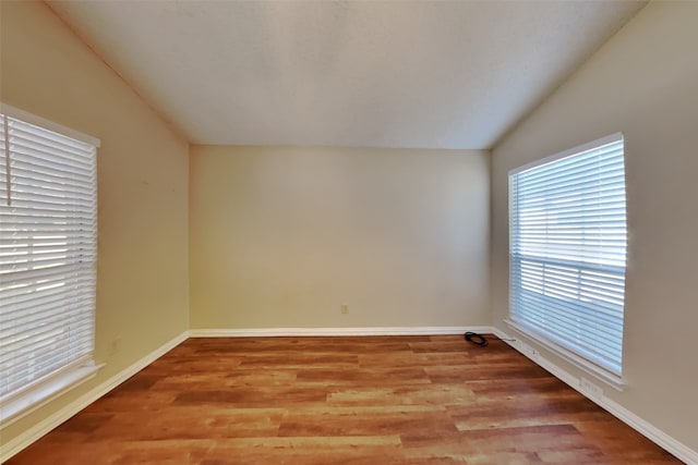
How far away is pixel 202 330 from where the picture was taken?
10.4 feet

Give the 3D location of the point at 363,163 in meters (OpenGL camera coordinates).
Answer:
(0.18, 0.84, -3.23)

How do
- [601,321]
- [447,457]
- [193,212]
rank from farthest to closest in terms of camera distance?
[193,212] → [601,321] → [447,457]

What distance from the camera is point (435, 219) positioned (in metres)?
3.27

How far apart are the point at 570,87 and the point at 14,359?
4301 mm

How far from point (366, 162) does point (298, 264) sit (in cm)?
149

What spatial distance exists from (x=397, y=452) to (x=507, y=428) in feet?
2.55

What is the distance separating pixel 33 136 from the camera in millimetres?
1629

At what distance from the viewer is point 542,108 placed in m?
2.49

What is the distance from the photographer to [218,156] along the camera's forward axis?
125 inches

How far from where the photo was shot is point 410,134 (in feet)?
9.68

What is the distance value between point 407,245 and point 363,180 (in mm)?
966

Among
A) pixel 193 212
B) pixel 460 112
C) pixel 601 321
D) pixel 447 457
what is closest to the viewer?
pixel 447 457

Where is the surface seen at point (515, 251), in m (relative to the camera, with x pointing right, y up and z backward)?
(1.87, -0.21, -2.98)

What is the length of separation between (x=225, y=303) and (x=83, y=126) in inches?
82.8

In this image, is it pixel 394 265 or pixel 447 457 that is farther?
pixel 394 265

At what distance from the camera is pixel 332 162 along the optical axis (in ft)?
10.6

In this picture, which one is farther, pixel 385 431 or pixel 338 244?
pixel 338 244

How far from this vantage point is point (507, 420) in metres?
1.80

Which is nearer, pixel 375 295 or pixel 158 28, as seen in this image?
pixel 158 28

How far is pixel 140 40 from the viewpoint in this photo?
1.84 meters

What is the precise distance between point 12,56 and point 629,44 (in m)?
3.78

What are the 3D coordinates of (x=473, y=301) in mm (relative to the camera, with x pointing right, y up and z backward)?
(1558, -857, -3311)
